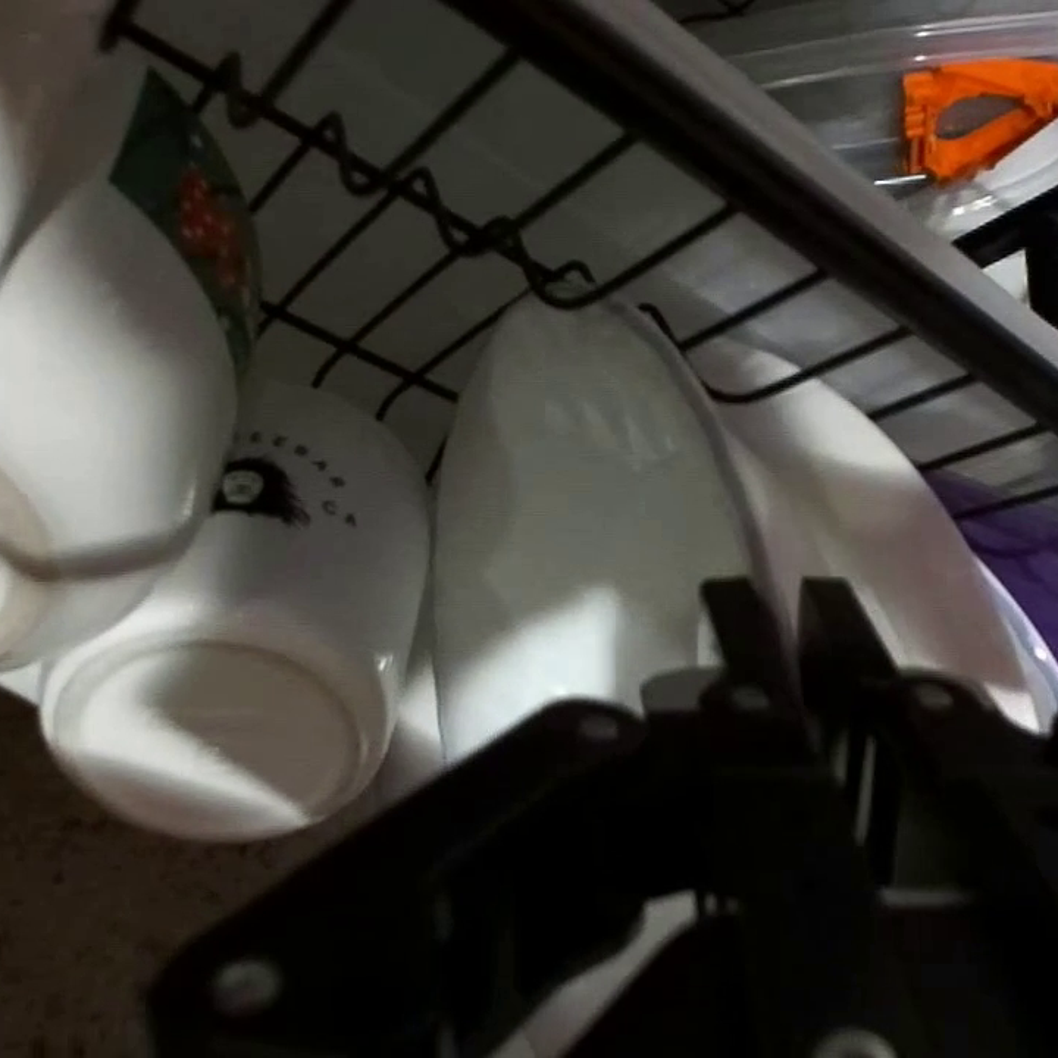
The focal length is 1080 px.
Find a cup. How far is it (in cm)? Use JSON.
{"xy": [219, 707], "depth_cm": 24.1}
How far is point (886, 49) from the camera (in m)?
0.449
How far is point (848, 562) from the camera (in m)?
0.197
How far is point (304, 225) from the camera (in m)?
0.259
